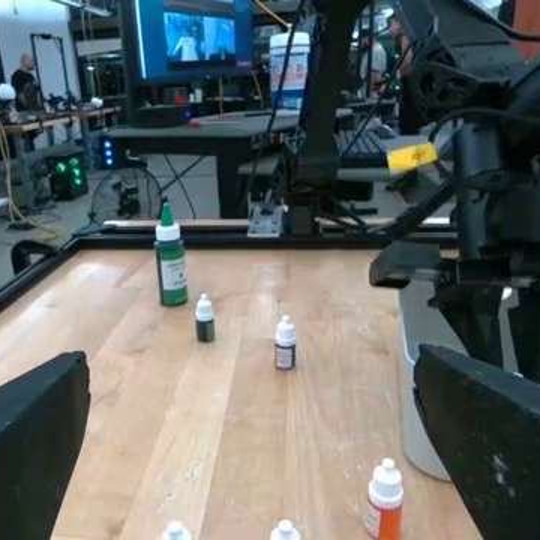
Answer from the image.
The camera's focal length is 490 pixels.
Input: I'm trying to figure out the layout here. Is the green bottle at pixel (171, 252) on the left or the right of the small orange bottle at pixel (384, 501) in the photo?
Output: left
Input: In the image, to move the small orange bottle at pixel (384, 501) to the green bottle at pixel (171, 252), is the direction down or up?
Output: up
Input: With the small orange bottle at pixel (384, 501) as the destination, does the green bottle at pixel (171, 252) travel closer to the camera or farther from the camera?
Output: closer
